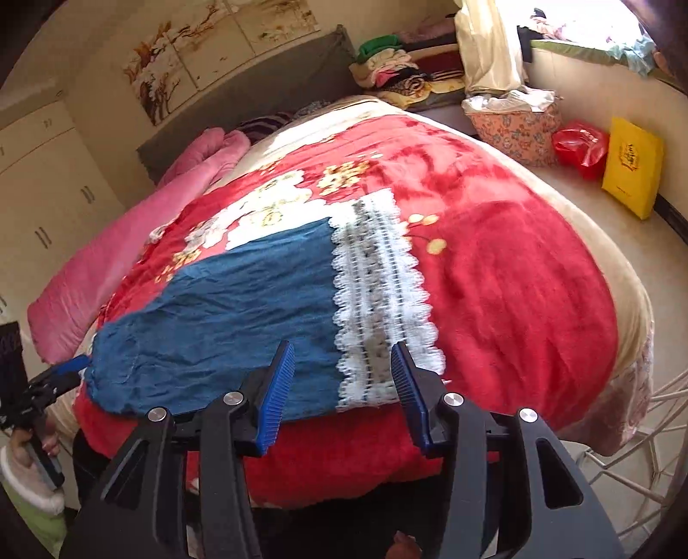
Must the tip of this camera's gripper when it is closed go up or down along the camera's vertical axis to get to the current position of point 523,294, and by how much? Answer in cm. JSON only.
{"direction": "up", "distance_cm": 2.9}

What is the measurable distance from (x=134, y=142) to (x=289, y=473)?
10.172ft

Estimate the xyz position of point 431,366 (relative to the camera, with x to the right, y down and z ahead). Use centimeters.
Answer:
(5.0, 4.7, 13.6)

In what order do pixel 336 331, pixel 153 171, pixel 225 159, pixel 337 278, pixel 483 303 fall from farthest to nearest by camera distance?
pixel 153 171
pixel 225 159
pixel 337 278
pixel 336 331
pixel 483 303

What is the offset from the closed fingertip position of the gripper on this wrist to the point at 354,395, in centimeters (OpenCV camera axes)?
(0.7, 3.4, 2.4)

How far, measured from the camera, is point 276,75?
5.089ft

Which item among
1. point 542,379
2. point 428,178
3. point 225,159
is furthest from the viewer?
point 225,159

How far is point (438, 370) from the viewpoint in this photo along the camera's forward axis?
0.443ft

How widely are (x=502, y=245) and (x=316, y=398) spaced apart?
0.599 ft

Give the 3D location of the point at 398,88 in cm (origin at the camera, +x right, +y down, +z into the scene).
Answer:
(34.2, -116.4, 124.0)

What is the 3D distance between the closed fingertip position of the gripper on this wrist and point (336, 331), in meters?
0.06

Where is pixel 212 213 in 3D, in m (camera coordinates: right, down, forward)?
(-0.315, -0.168, 0.575)

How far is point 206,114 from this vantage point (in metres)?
1.69

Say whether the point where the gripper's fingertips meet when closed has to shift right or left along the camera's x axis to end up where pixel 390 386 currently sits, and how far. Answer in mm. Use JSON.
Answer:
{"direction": "right", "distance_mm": 27}

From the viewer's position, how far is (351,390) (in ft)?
0.51

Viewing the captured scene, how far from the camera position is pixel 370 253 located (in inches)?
8.61

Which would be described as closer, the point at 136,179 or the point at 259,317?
the point at 259,317

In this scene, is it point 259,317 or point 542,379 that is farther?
point 259,317

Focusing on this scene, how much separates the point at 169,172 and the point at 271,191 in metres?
1.33

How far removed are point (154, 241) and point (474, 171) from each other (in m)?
0.84

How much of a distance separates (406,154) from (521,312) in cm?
29.1

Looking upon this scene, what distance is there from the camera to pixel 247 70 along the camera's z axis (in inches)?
59.85

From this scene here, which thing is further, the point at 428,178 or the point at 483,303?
the point at 428,178

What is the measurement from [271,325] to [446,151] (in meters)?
0.31

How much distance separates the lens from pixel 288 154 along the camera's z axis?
2.247 feet

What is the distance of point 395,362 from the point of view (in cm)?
10.3

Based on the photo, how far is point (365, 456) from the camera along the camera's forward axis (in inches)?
5.44
